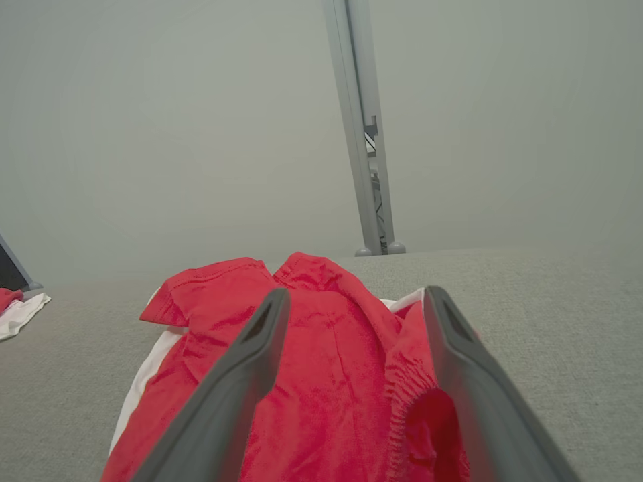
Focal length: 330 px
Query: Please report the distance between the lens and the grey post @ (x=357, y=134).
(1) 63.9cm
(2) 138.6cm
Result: (1)
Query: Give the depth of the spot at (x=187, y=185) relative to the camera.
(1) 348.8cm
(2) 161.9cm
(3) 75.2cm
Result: (3)
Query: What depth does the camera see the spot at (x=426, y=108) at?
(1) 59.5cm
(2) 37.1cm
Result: (1)
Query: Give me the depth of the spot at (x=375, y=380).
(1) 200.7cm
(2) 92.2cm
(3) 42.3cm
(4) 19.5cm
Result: (4)
